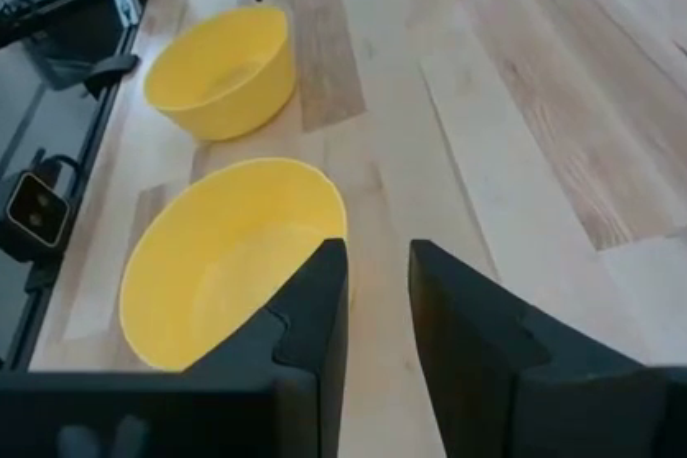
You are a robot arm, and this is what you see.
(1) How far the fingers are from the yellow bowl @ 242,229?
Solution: 21 cm
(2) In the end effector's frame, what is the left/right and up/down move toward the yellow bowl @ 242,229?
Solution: left by 6 cm / down by 9 cm
